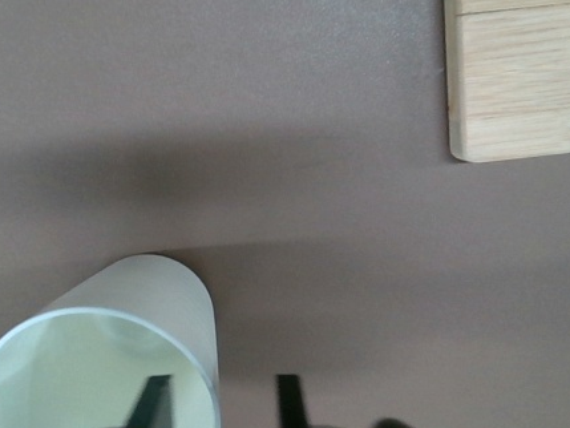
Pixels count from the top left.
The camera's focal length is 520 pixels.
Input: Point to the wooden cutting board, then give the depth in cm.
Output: (541,25), 19.2 cm
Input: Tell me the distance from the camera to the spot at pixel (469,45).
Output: 19.3 cm.
